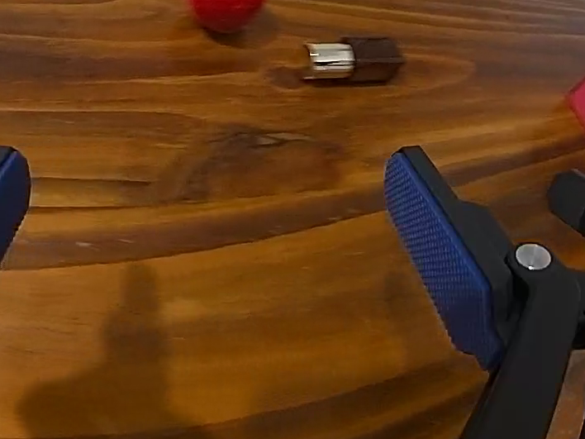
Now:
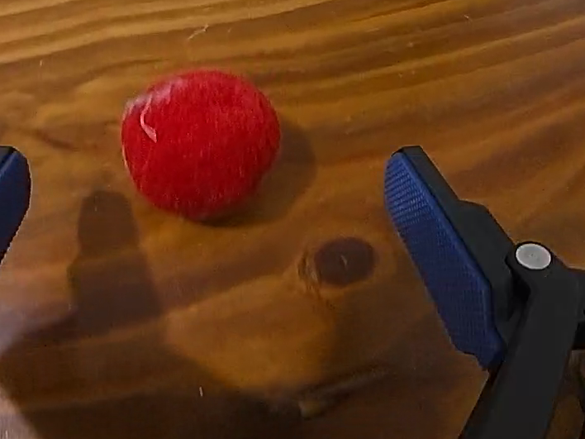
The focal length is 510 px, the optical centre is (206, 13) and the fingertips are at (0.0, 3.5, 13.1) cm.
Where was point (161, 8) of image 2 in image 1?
out of view
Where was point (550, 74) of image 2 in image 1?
[425, 37]
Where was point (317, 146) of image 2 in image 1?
[280, 24]
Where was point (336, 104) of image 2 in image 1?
[292, 9]
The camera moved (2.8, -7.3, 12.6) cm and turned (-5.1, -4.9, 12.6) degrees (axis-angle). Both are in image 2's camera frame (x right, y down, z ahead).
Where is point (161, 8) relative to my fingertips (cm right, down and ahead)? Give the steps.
Match in image 1: out of view, so can't triangulate
Depth by eye ≈ 19.2 cm
Right of the camera = (x − centre x) × depth / focal length = (161 − 206) × 19.2 / 510 = -1.7 cm
Down from the camera = (y − centre y) × depth / focal length = (8 − 13) × 19.2 / 510 = -0.2 cm
Offset = (right, down, depth) − fingertips = (-1.7, -0.2, 19.2) − (0.0, 3.5, 13.1) = (-1.7, -3.7, 6.1) cm
Between the fingers? no
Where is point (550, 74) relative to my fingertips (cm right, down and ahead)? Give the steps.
Match in image 1: (425, 37)
Lens distortion: too large to triangulate
Depth by eye ≈ 17.7 cm
Right of the camera ≈ 14.4 cm
Down from the camera ≈ 2.6 cm
Offset = (right, down, depth) − fingertips = (14.4, 2.6, 17.7) − (0.0, 3.5, 13.1) = (14.4, -0.9, 4.6) cm
Between the fingers? no
